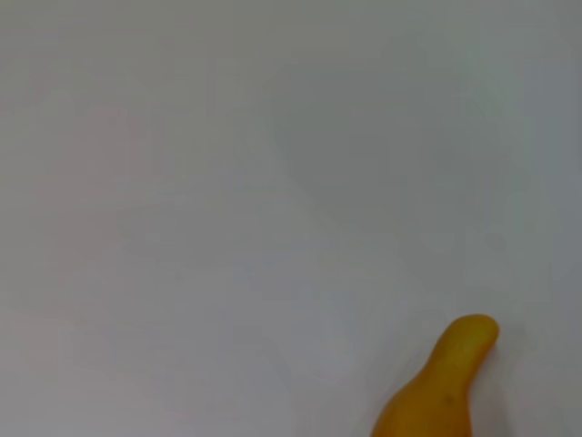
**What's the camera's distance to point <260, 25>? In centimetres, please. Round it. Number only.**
27

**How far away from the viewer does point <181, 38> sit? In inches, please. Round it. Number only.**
11

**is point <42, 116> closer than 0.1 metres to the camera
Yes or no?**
no

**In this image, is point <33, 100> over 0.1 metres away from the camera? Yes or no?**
yes

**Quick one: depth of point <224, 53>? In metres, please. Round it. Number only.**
0.27

